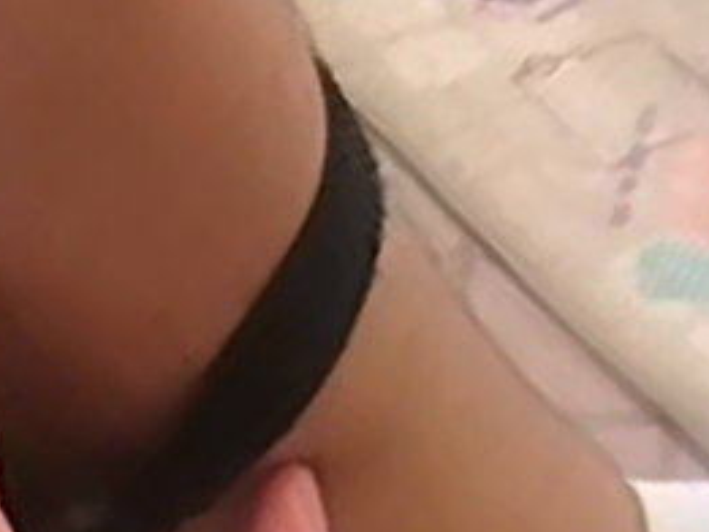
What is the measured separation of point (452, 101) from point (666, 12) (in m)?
0.261

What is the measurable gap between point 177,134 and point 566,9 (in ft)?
5.704

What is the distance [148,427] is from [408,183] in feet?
4.895

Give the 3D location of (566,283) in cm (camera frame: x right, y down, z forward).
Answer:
(17.9, 1.5, 163.4)

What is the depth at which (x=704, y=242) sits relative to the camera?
66.39 inches

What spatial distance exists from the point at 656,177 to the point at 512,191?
0.434 ft

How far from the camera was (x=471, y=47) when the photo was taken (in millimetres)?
1807

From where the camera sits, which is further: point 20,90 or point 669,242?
point 669,242

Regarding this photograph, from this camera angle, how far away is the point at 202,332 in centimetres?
24.4

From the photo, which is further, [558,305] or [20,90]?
[558,305]

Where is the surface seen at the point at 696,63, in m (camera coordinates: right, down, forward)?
(0.331, -0.196, 1.865)

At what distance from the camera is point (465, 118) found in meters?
1.761

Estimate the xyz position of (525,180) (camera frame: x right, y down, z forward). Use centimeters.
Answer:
(15.4, -7.7, 173.4)

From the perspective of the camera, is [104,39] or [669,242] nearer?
[104,39]

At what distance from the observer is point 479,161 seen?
173.7 centimetres

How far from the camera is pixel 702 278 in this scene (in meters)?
1.631

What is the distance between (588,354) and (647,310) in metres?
0.060

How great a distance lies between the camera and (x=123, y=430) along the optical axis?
0.249 m

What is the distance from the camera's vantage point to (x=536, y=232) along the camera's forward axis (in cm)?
168.2

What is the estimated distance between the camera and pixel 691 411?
1534 millimetres
